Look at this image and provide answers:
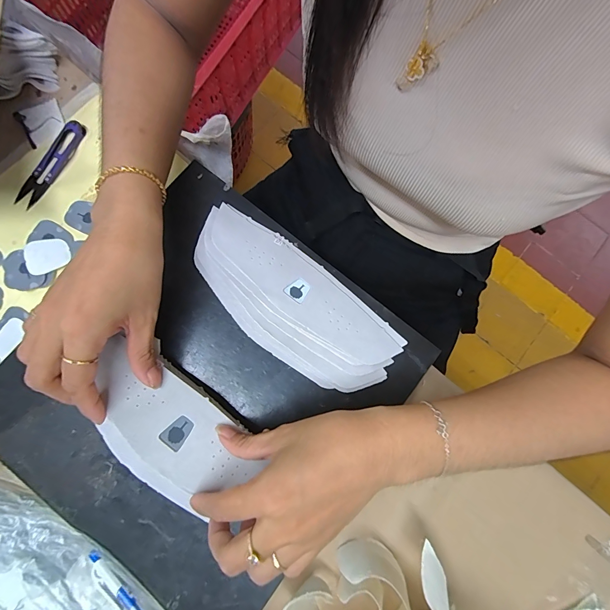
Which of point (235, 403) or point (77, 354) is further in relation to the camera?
point (235, 403)

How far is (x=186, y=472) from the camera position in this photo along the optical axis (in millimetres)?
242

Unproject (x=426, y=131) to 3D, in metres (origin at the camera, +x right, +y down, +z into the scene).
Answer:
(0.079, -0.113, 0.215)

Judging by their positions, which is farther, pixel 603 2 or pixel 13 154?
pixel 13 154

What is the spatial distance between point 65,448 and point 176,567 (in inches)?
5.22

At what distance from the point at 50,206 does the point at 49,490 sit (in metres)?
0.264

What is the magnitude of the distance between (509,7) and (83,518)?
0.430 meters

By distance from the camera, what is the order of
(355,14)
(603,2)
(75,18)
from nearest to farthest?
1. (603,2)
2. (355,14)
3. (75,18)

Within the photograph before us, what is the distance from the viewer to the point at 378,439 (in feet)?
0.681

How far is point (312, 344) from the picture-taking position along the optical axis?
0.897 feet

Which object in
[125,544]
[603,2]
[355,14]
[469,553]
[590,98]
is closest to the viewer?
[603,2]

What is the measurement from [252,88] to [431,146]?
0.728 meters

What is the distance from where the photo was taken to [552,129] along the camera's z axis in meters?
0.179

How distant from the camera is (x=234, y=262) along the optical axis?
27.0cm

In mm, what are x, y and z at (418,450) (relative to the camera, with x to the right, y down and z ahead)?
(73, 93, 211)

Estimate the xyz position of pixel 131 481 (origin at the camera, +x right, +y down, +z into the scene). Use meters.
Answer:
(-0.144, 0.146, 0.273)

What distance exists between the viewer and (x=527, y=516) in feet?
0.992

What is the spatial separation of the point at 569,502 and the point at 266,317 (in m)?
0.328

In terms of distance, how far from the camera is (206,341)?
29.5cm

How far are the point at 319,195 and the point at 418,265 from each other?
149mm

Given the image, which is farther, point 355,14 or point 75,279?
point 75,279

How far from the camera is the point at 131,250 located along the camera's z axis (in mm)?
225

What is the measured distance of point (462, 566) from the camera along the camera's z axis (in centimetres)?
29.6
